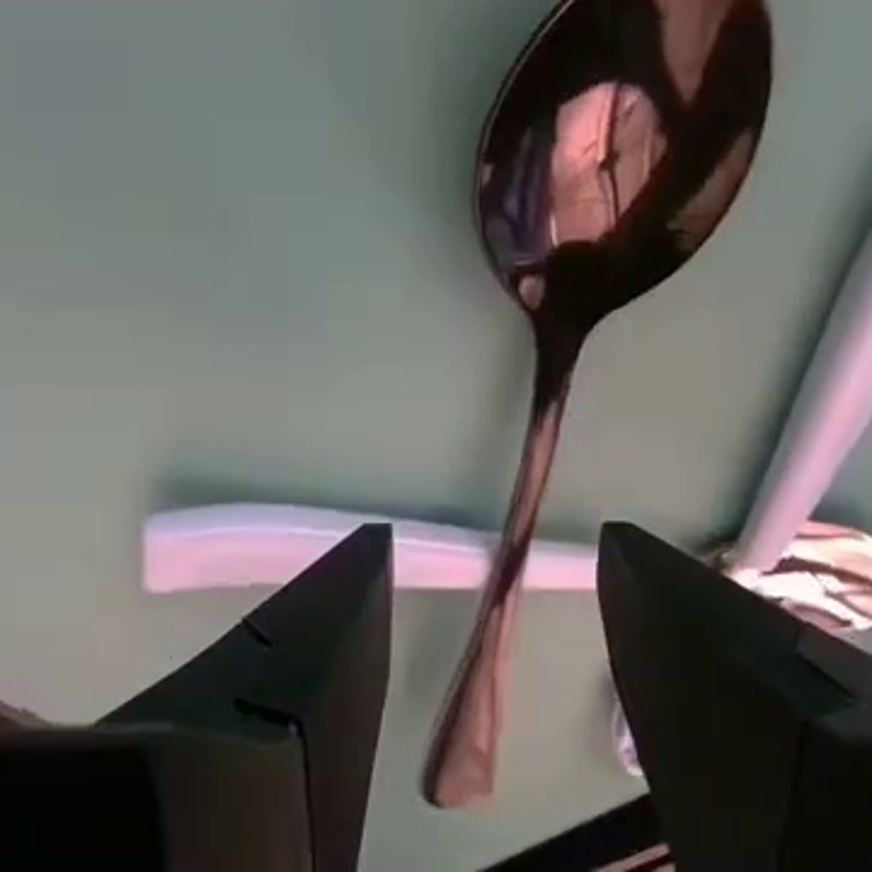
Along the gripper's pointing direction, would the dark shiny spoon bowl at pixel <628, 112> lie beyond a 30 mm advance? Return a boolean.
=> False
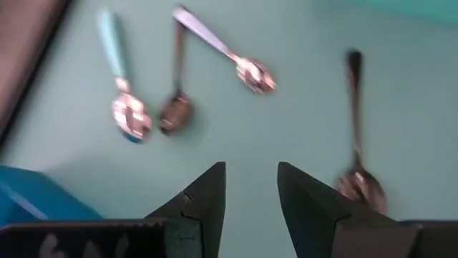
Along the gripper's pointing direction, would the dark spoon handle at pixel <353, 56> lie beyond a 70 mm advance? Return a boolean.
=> True
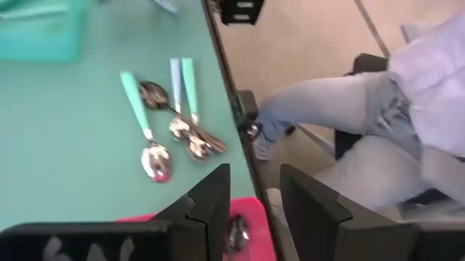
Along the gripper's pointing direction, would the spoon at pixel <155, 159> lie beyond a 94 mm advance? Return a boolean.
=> True
